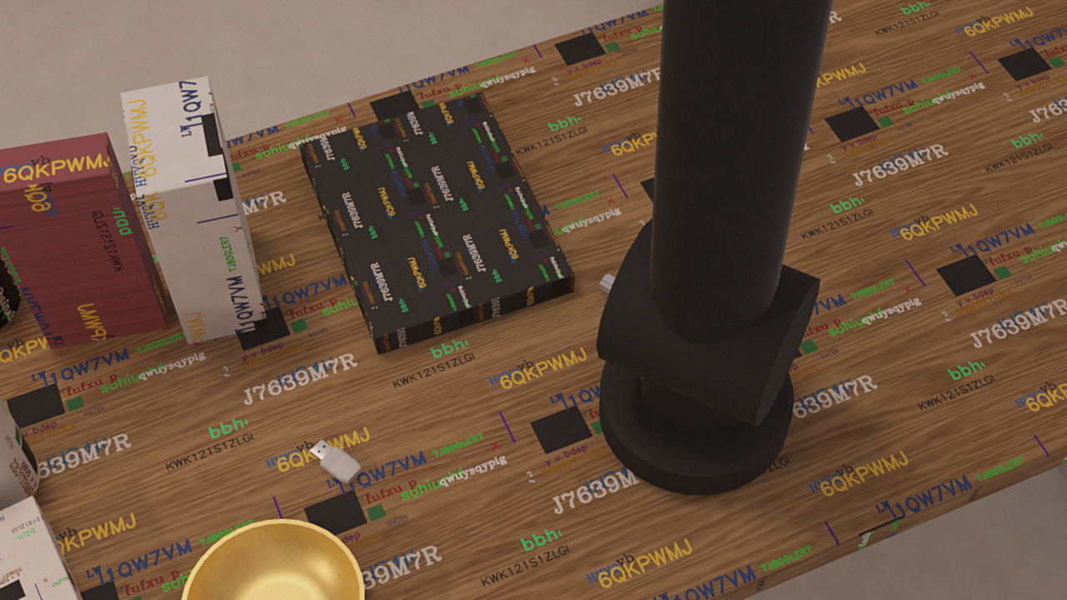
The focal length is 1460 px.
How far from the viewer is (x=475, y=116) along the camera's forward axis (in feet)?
3.908

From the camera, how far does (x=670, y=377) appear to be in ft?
3.054

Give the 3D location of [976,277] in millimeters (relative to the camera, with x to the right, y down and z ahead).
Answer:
(341, -17, 1122)

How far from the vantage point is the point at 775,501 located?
1012 millimetres

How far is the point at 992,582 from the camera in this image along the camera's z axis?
1764 mm

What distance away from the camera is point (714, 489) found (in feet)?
3.298

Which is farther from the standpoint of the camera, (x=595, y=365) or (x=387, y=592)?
(x=595, y=365)

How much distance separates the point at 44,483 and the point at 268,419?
160 mm

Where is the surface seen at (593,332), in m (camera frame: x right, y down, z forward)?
(0.045, 0.024, 1.095)

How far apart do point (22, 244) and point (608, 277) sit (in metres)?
0.422

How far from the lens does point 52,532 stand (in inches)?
39.13

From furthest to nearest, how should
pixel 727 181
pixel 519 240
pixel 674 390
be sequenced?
pixel 519 240
pixel 674 390
pixel 727 181

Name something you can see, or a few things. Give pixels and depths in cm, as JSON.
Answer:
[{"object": "plug", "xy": [336, 462], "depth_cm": 102.4}]

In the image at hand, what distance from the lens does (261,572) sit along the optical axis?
0.977 metres

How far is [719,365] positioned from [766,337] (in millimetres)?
34

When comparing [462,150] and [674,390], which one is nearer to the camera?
[674,390]

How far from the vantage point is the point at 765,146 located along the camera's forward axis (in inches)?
29.05

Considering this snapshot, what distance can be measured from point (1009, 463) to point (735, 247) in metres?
0.343
